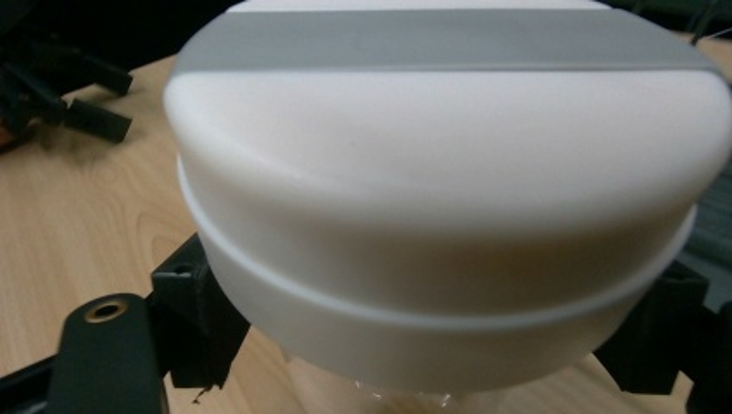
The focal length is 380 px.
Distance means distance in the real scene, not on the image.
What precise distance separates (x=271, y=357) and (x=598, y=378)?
13.5 cm

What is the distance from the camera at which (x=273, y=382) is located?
6.22 inches

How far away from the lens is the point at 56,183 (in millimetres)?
274

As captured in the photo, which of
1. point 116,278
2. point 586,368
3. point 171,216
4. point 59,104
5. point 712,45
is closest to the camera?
point 586,368

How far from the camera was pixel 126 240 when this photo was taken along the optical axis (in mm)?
226

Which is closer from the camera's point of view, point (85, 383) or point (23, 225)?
point (85, 383)

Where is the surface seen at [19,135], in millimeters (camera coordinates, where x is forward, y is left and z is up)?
(326, 302, 62)

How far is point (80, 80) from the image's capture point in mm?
349

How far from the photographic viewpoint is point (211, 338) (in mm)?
71

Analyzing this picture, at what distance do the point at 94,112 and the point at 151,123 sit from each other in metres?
0.047

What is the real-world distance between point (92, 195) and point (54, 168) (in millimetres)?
62

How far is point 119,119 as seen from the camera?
0.967 ft

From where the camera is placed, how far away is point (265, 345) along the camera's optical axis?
0.558 ft

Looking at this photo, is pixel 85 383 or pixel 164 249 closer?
pixel 85 383

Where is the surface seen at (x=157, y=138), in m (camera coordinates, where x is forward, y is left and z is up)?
(0.307, 0.170, 0.056)

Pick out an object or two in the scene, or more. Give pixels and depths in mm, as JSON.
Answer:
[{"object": "jar", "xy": [441, 199], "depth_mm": 38}]

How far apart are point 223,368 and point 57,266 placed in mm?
205

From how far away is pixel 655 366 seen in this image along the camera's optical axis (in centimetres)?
6.9
